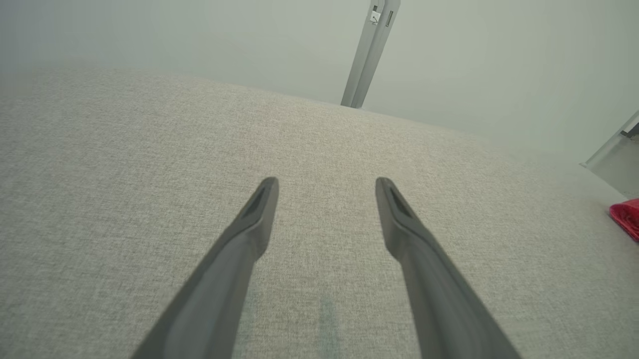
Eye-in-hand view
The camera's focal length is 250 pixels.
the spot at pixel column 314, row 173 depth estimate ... 23.3 cm.
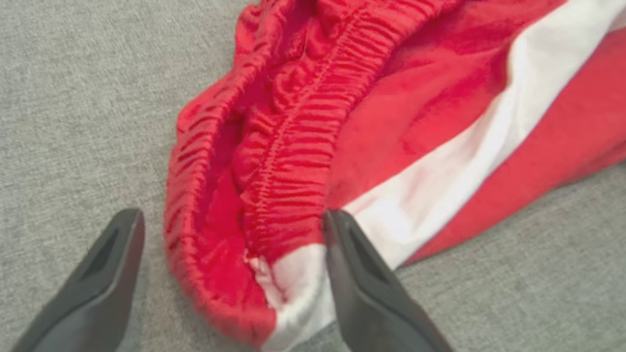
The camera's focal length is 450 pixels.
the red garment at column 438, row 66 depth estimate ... 15.7 cm.
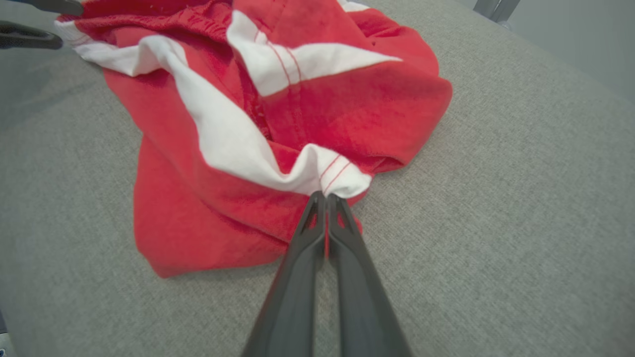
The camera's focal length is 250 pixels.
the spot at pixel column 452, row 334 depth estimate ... 11.2 cm.
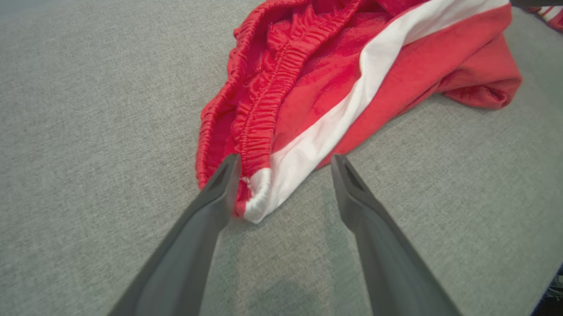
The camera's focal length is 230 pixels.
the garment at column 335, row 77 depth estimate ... 13.6 cm.
